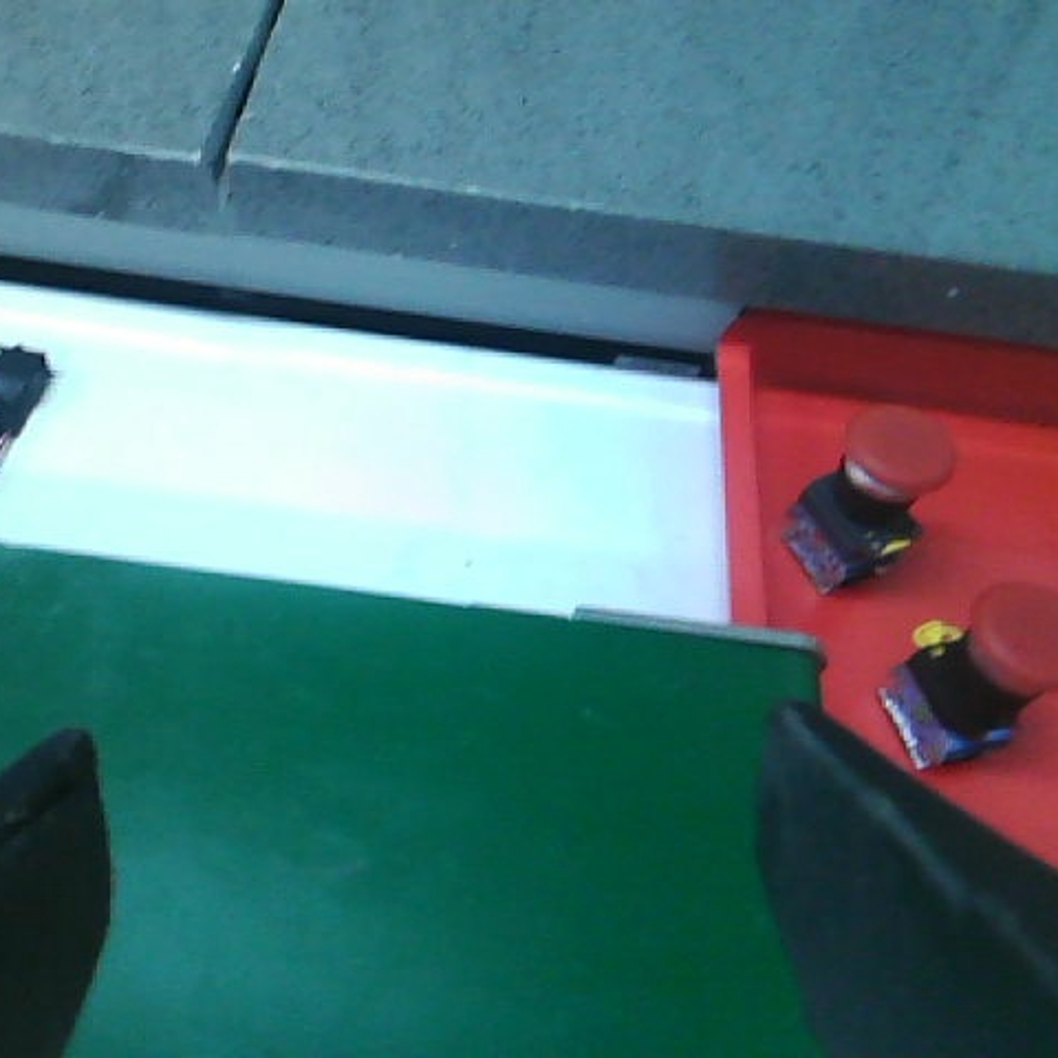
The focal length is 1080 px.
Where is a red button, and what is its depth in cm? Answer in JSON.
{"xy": [1032, 644], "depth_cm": 33.4}
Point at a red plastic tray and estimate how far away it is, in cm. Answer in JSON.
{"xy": [1037, 501], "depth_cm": 46.2}
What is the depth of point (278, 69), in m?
0.452
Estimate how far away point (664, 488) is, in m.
0.454
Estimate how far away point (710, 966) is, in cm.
28.3
